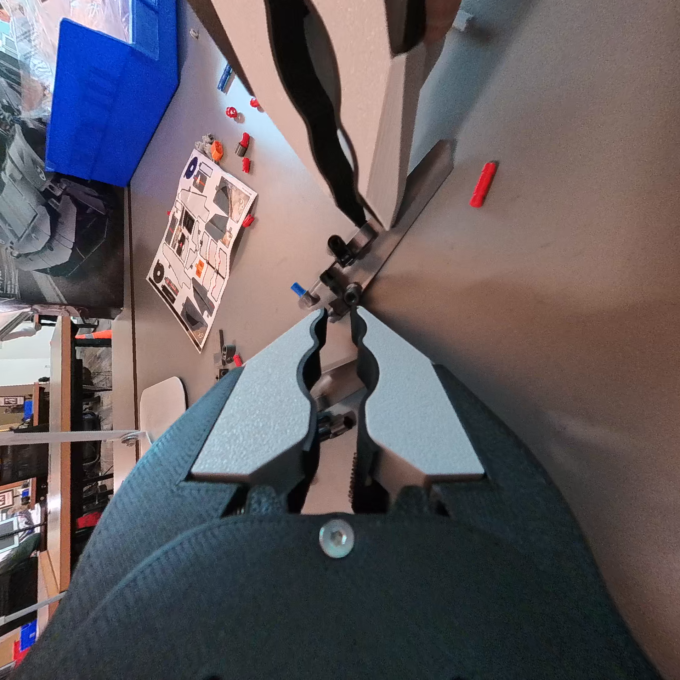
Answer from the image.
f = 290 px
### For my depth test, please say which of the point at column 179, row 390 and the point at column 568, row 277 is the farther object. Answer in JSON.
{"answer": "point at column 179, row 390"}

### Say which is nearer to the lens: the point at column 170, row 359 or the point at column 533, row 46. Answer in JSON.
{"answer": "point at column 533, row 46"}

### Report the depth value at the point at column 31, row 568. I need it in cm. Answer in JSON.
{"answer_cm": 218.8}

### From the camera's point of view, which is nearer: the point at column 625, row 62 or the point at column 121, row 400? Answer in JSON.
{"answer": "point at column 625, row 62"}

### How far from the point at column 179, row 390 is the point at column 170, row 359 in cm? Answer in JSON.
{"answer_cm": 5.2}

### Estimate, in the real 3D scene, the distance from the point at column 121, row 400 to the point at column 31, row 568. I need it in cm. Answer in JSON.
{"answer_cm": 307.4}

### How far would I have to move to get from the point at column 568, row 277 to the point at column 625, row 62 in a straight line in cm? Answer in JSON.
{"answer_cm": 6.5}

